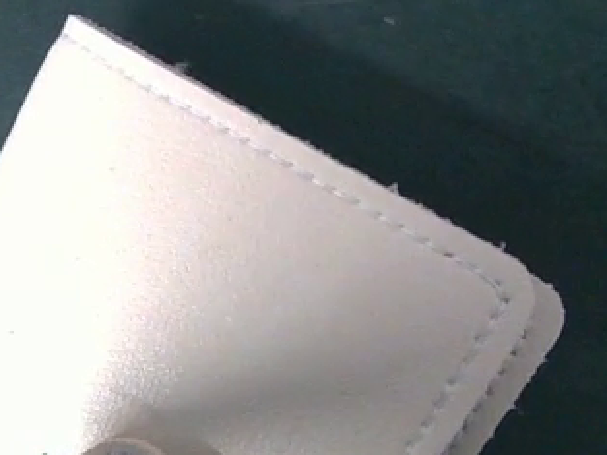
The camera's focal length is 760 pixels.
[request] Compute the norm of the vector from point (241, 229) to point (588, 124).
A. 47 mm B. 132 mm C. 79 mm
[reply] A. 47 mm
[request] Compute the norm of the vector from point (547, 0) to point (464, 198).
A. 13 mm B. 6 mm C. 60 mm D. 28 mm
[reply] D. 28 mm
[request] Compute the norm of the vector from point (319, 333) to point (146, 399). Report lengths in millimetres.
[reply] 24 mm
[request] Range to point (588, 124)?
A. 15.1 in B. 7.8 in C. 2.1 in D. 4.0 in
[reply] D. 4.0 in
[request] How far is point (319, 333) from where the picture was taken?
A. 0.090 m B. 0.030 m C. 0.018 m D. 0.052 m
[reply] A. 0.090 m
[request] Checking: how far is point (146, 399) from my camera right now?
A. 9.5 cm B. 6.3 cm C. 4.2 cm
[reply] A. 9.5 cm
